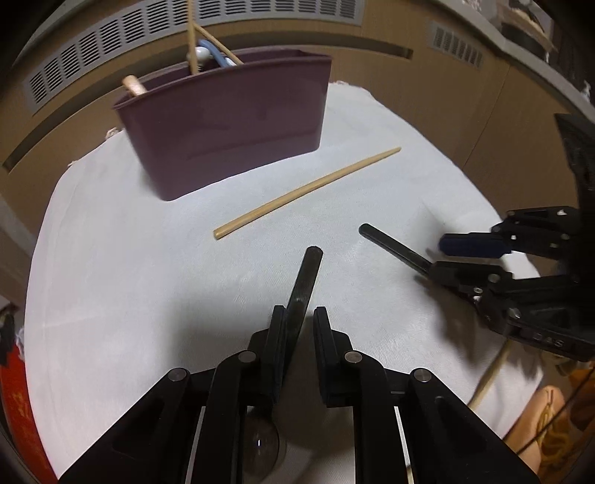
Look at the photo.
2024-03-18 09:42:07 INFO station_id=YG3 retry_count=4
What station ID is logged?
The logged station ID is YG3.
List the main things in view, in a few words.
Purple bin, wooden sticks, black-handled utensils, white cloth, robot grippers
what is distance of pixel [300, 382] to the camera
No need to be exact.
The camera sees pixel [300, 382] at a depth of 12 centimeters.
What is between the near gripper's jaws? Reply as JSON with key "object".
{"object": "black-handled utensil"}
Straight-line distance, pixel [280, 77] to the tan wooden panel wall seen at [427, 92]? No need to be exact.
Measured point to point, pixel [280, 77] and the tan wooden panel wall seen at [427, 92] are 53 centimeters apart.
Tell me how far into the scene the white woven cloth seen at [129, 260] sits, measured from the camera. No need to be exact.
The scene depth at the white woven cloth seen at [129, 260] is 15 centimeters.
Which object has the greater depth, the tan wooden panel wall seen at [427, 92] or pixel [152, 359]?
Measured from the camera, the farther of the tan wooden panel wall seen at [427, 92] and pixel [152, 359] is the tan wooden panel wall seen at [427, 92].
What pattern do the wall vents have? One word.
Slatted
